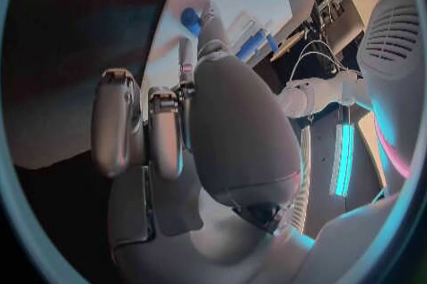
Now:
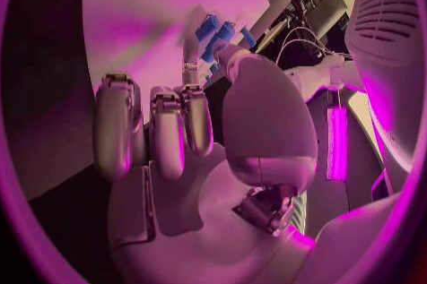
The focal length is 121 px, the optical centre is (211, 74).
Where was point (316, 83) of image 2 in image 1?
[328, 97]
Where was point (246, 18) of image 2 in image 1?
[272, 26]
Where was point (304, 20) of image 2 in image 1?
[321, 33]
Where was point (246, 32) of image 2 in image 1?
[271, 39]
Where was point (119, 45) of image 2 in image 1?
[182, 31]
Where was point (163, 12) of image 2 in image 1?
[221, 11]
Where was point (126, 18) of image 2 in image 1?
[195, 10]
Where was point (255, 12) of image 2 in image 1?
[280, 22]
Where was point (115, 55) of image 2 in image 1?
[175, 39]
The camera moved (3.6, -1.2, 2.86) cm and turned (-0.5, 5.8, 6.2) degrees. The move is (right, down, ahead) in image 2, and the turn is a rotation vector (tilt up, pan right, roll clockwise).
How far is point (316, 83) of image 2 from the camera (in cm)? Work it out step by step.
In image 1: (328, 97)
Lens distortion: too large to triangulate
Depth by eye: about 35.4 cm
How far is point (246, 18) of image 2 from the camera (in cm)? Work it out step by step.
In image 1: (272, 26)
Lens distortion: too large to triangulate
Depth by eye: about 26.1 cm
